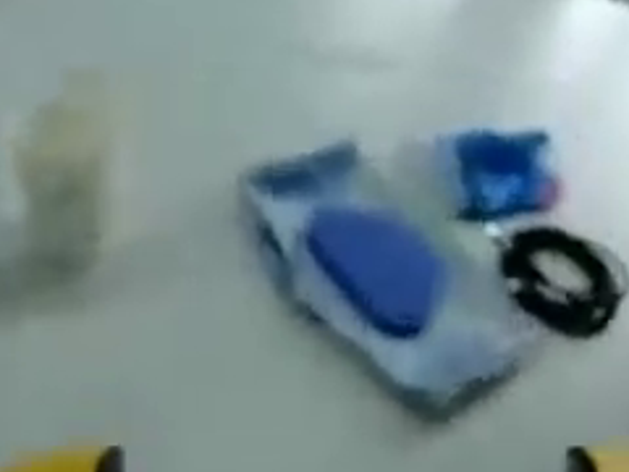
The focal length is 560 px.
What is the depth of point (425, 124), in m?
0.548
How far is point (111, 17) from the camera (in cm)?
58.2
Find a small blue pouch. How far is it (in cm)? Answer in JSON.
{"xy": [423, 308], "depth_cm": 34.5}
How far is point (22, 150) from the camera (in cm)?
26.1
